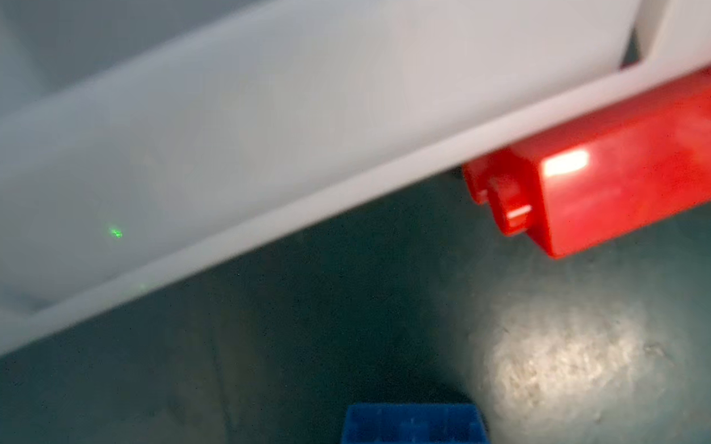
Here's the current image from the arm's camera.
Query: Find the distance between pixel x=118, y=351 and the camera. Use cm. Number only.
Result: 9.8
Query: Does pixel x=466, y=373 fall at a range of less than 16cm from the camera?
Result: yes
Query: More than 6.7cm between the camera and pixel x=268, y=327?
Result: yes
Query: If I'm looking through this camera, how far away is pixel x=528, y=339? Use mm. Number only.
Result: 87
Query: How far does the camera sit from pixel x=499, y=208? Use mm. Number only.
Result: 59
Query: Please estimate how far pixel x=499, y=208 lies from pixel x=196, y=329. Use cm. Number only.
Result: 7.4
